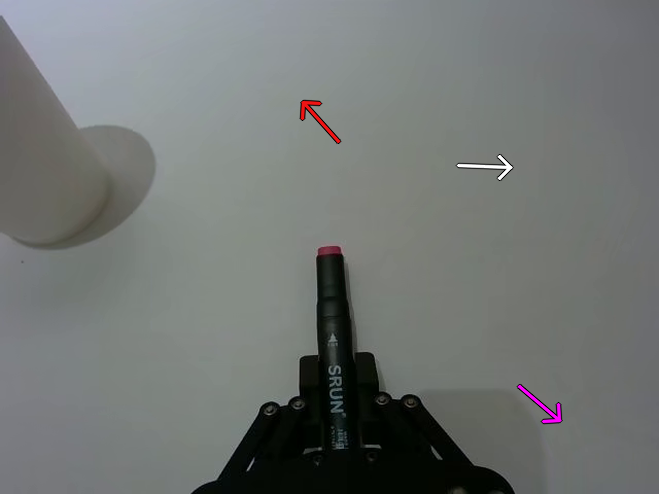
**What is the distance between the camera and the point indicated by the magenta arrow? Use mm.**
The camera is separated from the point indicated by the magenta arrow by 165 mm.

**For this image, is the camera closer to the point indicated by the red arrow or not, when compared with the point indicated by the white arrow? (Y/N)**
N

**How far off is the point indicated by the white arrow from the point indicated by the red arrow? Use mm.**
The real-world distance between the point indicated by the red arrow and the point indicated by the white arrow is approximately 128 mm.

